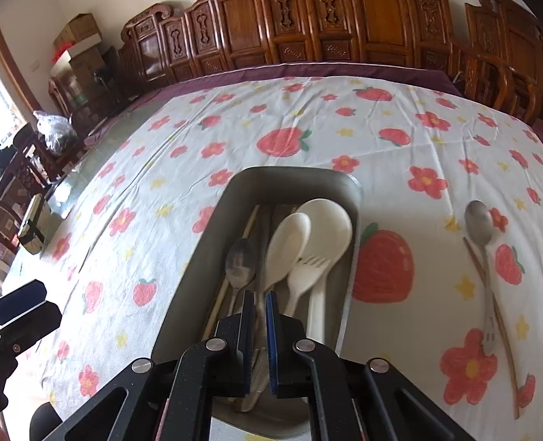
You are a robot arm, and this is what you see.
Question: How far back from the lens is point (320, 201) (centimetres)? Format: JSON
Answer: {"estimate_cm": 21.1}

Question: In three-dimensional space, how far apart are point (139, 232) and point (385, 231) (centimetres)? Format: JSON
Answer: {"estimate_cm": 30.0}

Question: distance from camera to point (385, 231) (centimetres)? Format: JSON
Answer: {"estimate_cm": 21.5}

